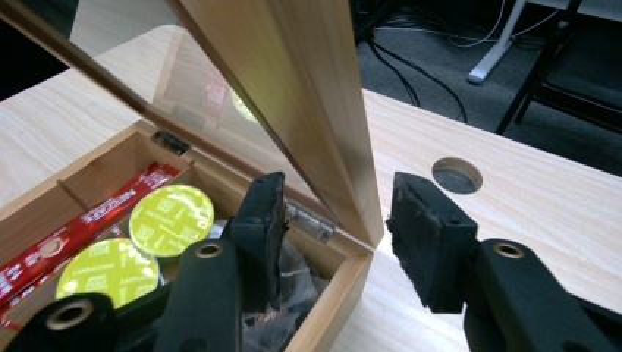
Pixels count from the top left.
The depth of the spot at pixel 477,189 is 32.0 centimetres.
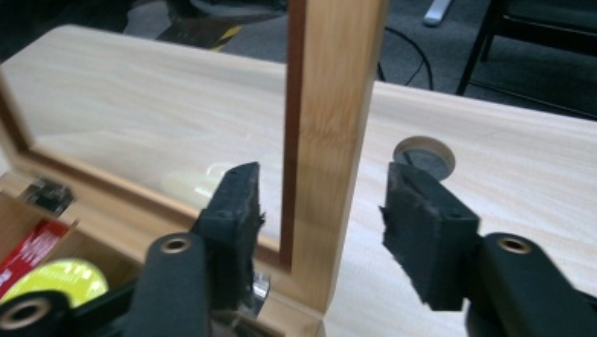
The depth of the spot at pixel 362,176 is 27.7 centimetres.
